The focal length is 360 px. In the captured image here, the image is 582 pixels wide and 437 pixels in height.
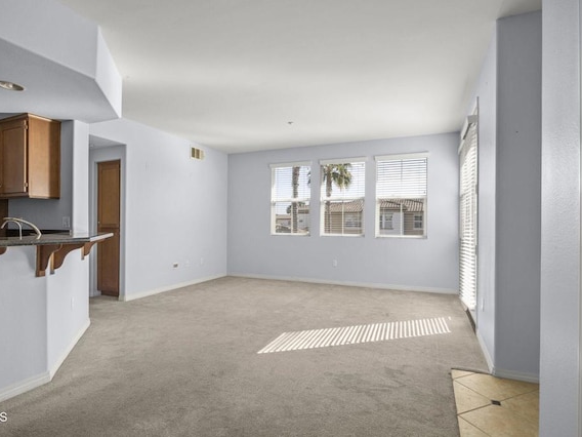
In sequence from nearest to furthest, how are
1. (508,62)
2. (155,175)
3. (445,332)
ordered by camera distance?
1. (508,62)
2. (445,332)
3. (155,175)

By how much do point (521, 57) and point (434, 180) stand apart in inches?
140

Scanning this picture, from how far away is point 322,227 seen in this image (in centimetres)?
713

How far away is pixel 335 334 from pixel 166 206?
3.80m

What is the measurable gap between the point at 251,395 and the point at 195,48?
9.36ft

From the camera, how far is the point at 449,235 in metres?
6.09

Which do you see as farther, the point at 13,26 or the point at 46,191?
the point at 46,191

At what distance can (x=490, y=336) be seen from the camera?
302 cm

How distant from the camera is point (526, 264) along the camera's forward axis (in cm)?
272

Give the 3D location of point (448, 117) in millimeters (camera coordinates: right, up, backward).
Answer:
(2269, 1456, -5254)

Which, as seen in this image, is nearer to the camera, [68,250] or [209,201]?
[68,250]

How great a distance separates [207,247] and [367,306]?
139 inches

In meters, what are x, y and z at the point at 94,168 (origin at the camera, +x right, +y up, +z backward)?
(-3.13, 0.79, -5.81)

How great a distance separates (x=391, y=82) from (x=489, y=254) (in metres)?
2.10

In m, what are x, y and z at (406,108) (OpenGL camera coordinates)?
(1.53, 1.47, -4.84)

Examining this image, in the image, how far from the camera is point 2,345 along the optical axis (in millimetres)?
2453

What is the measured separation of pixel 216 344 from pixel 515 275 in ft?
8.73

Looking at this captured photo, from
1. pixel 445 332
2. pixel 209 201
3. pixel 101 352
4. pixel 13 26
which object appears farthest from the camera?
pixel 209 201

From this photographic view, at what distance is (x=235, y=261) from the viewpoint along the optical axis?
789 cm

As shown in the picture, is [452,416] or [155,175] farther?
[155,175]

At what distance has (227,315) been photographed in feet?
15.1

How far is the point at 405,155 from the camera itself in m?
6.38

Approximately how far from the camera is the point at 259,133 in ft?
20.5
